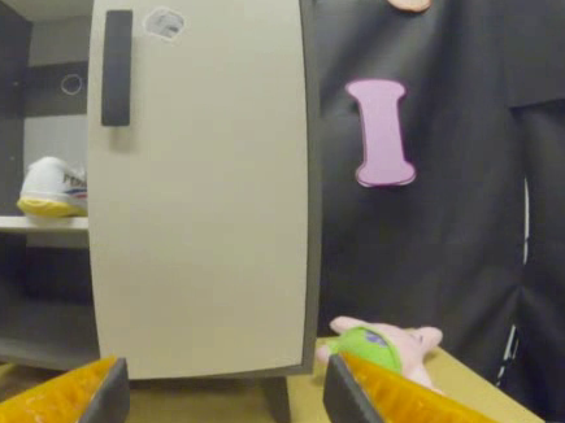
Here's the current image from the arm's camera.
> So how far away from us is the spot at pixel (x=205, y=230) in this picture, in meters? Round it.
0.46
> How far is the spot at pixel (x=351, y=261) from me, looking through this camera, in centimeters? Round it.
104
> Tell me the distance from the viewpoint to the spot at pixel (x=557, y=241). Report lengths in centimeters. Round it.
95
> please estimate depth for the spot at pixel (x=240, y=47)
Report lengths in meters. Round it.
0.45
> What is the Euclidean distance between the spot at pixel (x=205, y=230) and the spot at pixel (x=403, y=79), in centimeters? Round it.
81
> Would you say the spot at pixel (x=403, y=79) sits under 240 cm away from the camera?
yep
